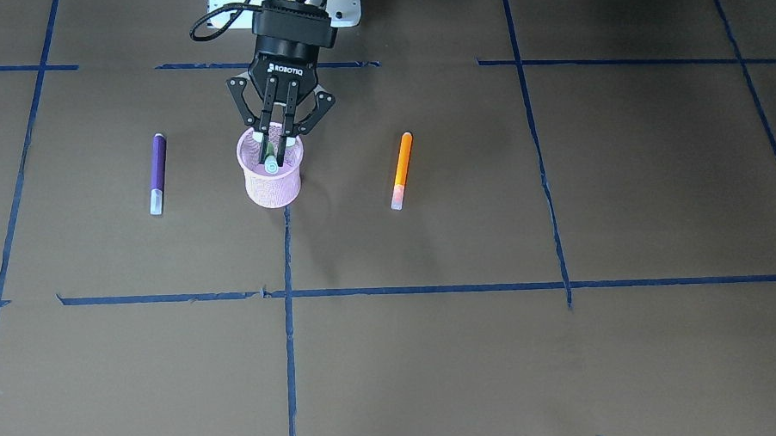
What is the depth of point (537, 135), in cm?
96.4
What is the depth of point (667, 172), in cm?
94.7
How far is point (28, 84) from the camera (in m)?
0.957
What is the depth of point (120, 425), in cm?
75.3
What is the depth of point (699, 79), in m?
1.020
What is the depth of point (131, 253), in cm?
85.0
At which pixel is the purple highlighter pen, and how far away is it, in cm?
(158, 162), 90.2 cm
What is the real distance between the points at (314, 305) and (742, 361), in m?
0.597
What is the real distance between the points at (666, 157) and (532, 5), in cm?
35.7
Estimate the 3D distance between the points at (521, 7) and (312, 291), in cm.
65.4
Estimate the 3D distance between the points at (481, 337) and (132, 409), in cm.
47.4
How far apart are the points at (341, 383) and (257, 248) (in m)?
0.224
